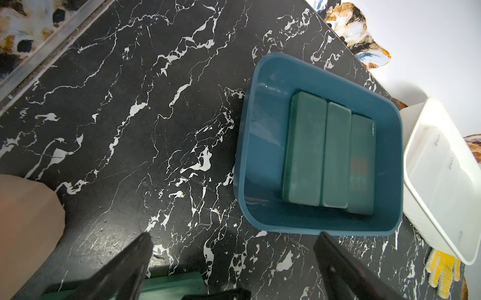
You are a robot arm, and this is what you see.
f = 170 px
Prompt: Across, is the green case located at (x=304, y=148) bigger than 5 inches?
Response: No

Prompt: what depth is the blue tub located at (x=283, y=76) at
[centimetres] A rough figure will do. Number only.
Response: 30

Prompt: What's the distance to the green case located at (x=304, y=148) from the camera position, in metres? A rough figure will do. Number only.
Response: 0.31

